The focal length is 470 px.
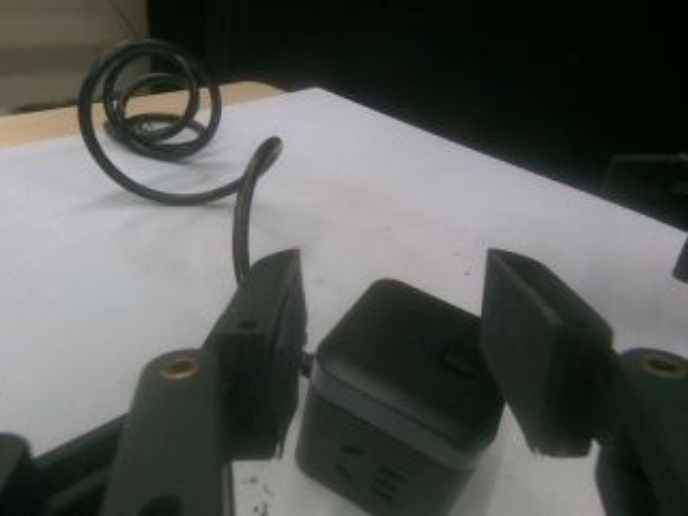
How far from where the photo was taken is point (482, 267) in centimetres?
31.4

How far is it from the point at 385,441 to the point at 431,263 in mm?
178

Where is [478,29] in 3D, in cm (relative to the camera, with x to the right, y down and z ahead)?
(21.3, -36.3, 73.4)

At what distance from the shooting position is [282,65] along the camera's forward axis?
1.224 m

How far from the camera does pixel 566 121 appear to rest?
0.666 metres

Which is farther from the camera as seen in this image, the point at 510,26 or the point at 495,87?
the point at 495,87

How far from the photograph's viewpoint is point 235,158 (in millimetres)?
376

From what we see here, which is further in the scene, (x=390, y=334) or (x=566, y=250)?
(x=566, y=250)

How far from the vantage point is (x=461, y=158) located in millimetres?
474

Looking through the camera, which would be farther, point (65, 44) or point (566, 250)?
point (65, 44)

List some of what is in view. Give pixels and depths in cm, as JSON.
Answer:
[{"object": "cube", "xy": [398, 377], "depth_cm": 14.2}]

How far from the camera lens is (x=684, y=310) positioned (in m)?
0.318

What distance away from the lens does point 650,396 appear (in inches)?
2.32

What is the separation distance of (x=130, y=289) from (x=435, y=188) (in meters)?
0.263

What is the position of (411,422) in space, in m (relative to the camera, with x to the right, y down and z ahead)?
(0.019, 0.047, 0.134)

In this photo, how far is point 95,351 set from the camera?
199 millimetres

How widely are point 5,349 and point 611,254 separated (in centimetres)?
39.3

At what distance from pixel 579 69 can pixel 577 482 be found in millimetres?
605
